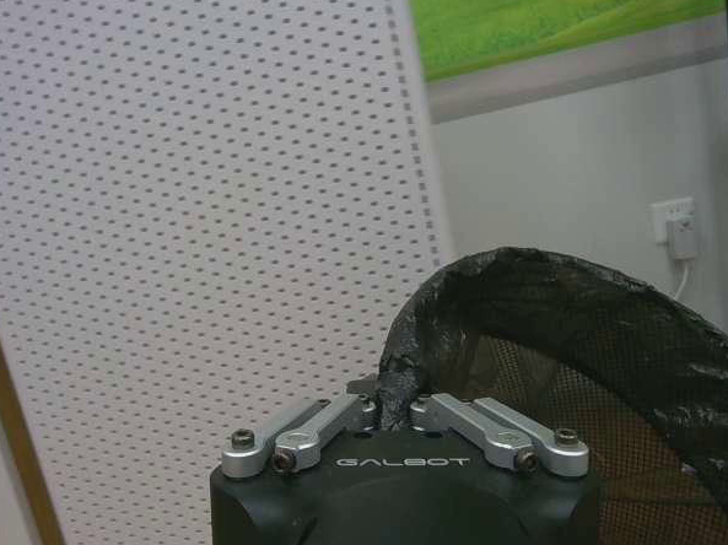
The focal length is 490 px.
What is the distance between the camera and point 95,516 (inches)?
23.2 inches

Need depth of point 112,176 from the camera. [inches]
20.9 inches

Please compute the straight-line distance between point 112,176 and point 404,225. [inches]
12.8 inches

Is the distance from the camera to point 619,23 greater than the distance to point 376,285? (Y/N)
Y

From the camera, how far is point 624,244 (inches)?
40.4 inches

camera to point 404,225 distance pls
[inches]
20.5 inches

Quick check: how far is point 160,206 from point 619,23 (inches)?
37.3 inches

